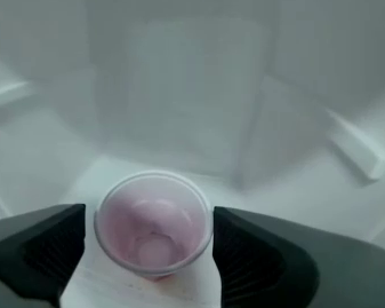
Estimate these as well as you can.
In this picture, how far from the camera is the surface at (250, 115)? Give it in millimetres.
Around 166 mm.

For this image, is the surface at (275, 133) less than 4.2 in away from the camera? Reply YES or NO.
NO.

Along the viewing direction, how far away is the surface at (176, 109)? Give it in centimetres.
Around 17.4 cm.

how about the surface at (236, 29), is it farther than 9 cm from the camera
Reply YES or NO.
YES.

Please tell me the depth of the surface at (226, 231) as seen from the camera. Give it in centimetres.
Around 8.1 cm.

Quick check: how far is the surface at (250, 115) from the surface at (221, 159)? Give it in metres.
Around 0.062 m.

